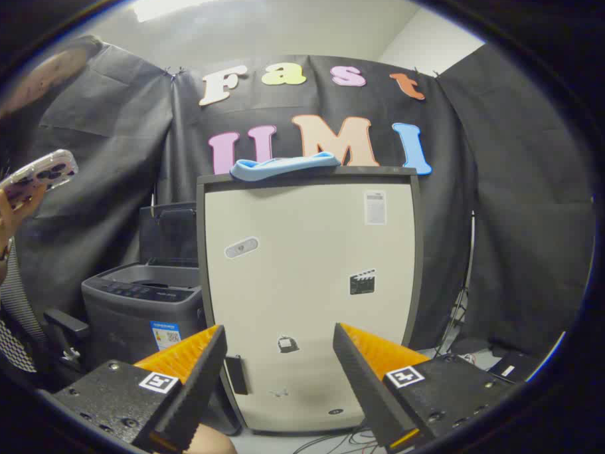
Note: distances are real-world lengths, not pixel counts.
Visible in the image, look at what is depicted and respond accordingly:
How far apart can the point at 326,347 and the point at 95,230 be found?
81.0 centimetres

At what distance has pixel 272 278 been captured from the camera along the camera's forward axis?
0.314 metres

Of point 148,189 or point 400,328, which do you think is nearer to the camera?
point 400,328

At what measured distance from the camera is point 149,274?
0.501 metres

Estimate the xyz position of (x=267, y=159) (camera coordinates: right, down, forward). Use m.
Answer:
(-0.134, -0.306, 0.816)

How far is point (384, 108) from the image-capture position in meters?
0.819

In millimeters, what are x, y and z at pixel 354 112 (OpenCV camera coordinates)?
(240, -578, 818)

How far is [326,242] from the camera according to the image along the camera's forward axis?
0.315m

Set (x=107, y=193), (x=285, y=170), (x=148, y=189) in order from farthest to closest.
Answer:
(x=148, y=189) → (x=107, y=193) → (x=285, y=170)

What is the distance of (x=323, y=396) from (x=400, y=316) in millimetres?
247

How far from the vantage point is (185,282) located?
1.634 ft

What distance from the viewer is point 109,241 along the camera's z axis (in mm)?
551

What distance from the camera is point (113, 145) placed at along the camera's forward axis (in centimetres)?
53.7

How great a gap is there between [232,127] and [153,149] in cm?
36.9

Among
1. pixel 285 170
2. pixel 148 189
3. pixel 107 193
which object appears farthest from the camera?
pixel 148 189

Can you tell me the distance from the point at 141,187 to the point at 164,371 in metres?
0.893

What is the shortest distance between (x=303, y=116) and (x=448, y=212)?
30.92 inches

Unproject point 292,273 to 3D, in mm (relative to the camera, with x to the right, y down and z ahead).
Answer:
(-14, 78, 314)

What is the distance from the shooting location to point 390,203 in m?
0.317

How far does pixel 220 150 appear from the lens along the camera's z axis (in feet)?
2.686

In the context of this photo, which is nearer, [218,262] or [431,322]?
[218,262]

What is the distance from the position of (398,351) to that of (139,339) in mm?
518
